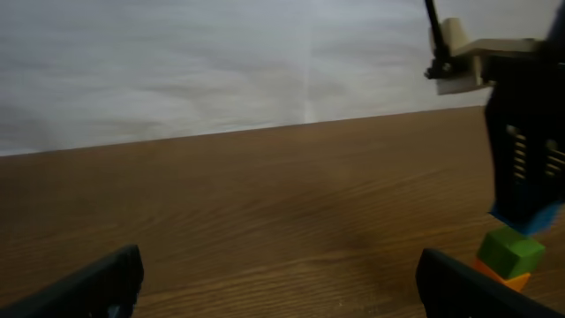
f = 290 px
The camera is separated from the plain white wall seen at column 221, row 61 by 575 mm.
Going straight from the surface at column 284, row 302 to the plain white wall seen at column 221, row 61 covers 464 mm.
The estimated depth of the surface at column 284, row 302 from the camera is 281 mm.
